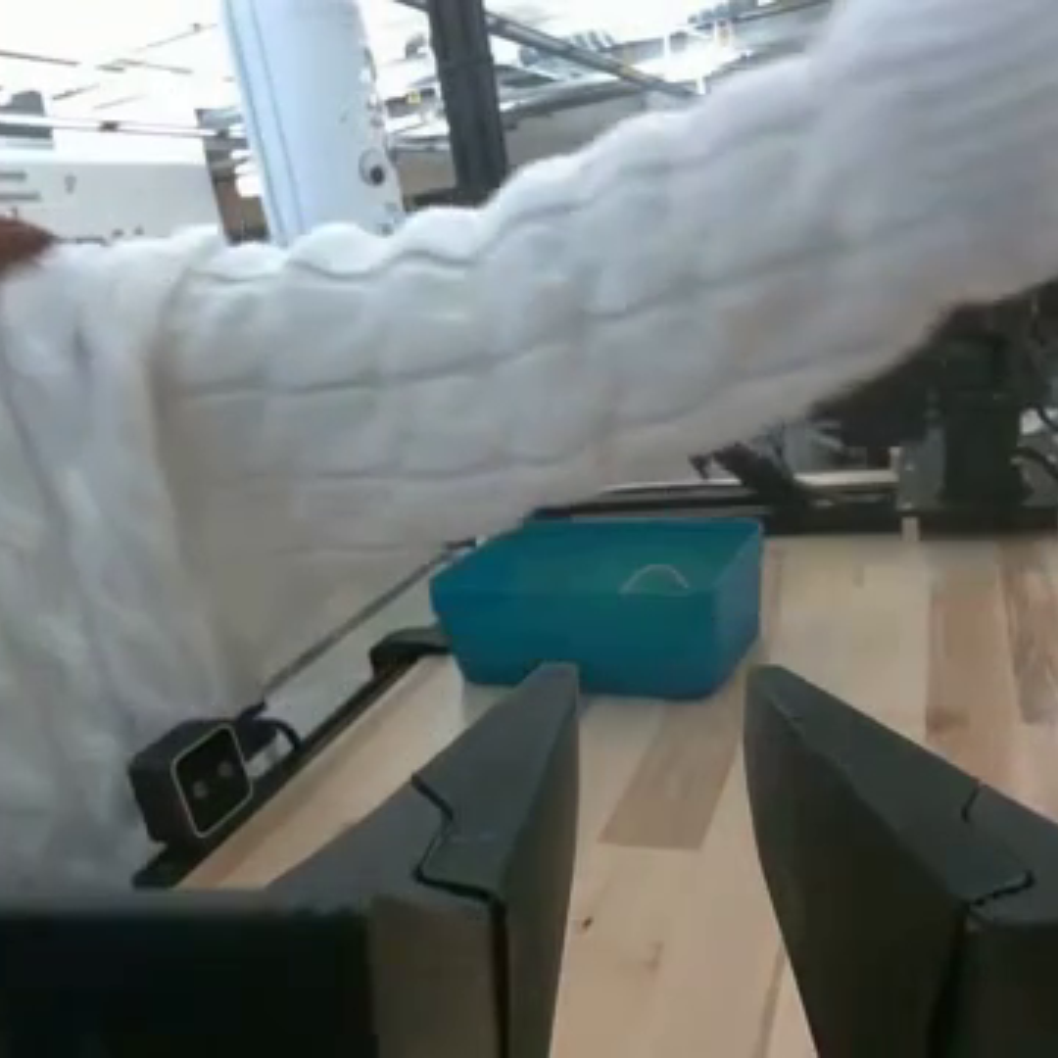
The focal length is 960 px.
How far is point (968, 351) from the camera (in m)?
0.67
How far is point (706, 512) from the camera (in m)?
0.82
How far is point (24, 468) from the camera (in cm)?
33.7
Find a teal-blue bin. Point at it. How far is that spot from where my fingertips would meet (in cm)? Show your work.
Where the fingertips would meet: at (670, 697), depth ~ 10.9 cm
Teal-blue bin: at (612, 598), depth ~ 51.9 cm
Forward = object depth - fingertip depth = 51.9 - 10.9 = 41.0 cm
Right of the fingertips ~ 0.9 cm
Down from the fingertips ~ 1.6 cm
Straight-line distance = sqrt(forward**2 + right**2 + down**2) = sqrt(41.0**2 + 0.9**2 + 1.6**2) = 41.0 cm
